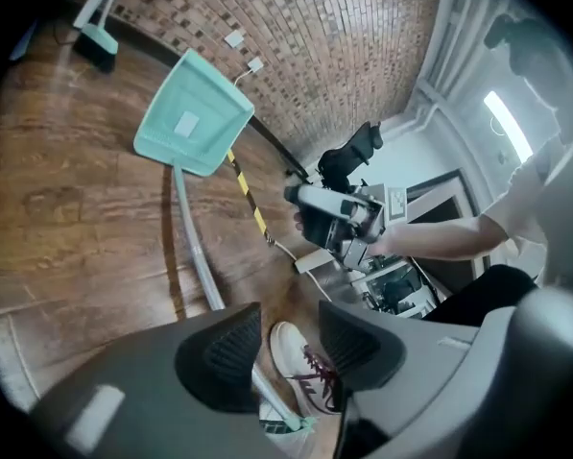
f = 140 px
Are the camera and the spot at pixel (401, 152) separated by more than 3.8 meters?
no
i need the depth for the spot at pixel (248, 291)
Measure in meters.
0.322 meters
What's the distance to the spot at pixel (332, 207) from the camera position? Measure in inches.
6.7 inches
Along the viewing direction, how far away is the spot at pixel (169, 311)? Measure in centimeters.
16.4 centimeters
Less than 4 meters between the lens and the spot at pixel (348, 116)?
yes
